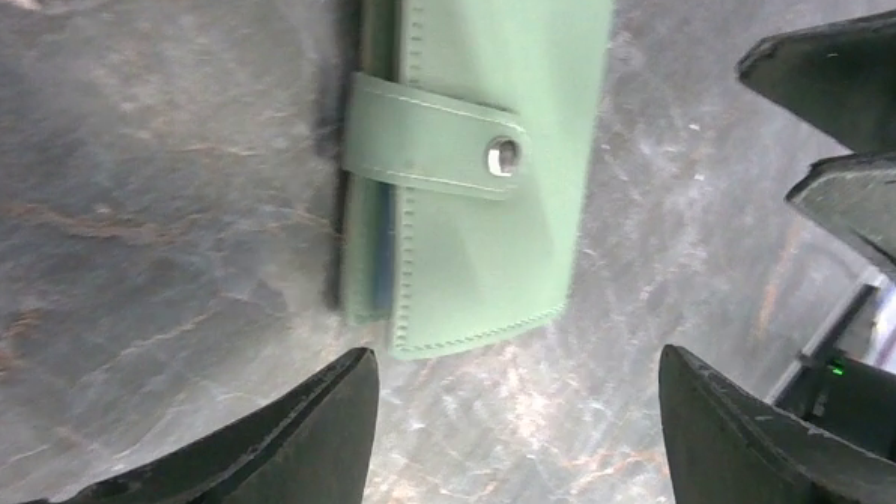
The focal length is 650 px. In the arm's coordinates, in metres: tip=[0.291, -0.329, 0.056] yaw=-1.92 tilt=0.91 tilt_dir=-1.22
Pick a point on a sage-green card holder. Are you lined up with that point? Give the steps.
Sage-green card holder: at (475, 86)
Spot straight below the gripper: (442, 323)
Offset right in the picture ≈ 0.012 m
Offset up in the picture ≈ 0.059 m
Picture right, in the arm's axes = (cos(yaw), sin(yaw)) = (cos(-1.92), sin(-1.92)) = (-0.342, -0.940)
Picture up, in the arm's axes = (-sin(yaw), cos(yaw)) = (0.940, -0.342)
Move = offset right * picture right + offset up * picture up = 0.012 * (-0.342, -0.940) + 0.059 * (0.940, -0.342) = (0.051, -0.031) m
Goal = tip + move = (0.291, -0.329) + (0.051, -0.031) = (0.342, -0.360) m
Length of the move = sqrt(0.051^2 + (-0.031)^2) = 0.060 m
Lined up (within 0.02 m)? 0.060 >= 0.02, so no
